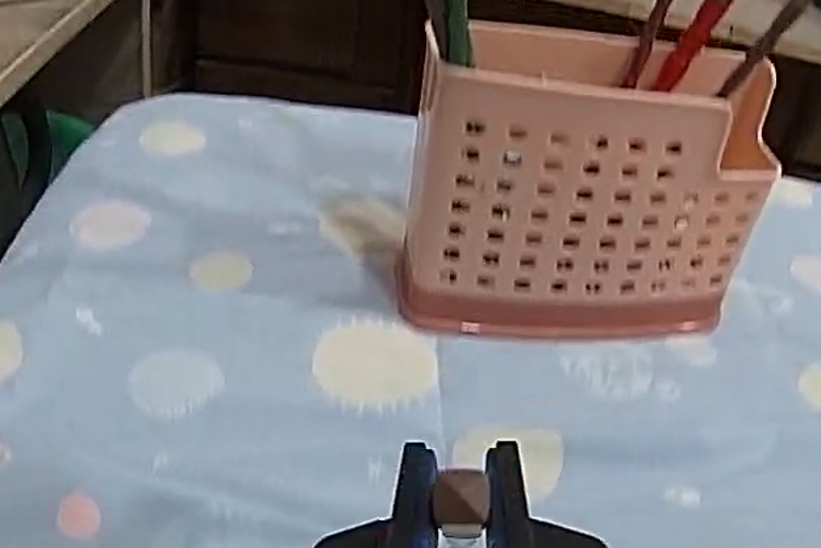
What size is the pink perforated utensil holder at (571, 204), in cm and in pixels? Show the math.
Real span: about 15.9 cm
Edge pixels: (575, 337), (611, 38)
Span in pixels = sqrt((611 - 575)^2 + (337 - 38)^2) = 301 px
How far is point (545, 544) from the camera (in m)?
0.092
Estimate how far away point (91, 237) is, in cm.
42.7
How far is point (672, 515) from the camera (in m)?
0.345
